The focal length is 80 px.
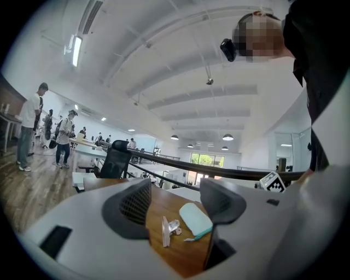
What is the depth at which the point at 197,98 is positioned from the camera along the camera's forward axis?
3.268m

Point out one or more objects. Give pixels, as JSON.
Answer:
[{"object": "pouch", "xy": [195, 219]}]

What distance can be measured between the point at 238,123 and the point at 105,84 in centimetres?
696.5

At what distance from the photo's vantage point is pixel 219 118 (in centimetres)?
420.8

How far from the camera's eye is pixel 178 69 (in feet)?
7.145

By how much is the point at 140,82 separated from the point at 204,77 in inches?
97.21

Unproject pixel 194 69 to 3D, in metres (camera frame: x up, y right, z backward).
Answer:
(2.019, 0.548, -1.940)

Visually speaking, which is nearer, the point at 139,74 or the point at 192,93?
the point at 139,74

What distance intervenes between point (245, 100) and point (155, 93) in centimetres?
404.7

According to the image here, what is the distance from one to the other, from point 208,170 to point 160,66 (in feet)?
10.075

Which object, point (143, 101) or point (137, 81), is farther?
point (143, 101)

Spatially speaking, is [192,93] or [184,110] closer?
[192,93]

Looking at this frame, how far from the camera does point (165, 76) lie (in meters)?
2.447

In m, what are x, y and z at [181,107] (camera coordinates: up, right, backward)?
(1.694, 0.372, -4.290)

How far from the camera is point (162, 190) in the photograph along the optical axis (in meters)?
0.658

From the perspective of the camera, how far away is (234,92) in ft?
8.202

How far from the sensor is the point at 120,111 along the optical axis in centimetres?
358.9

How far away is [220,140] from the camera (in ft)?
17.276
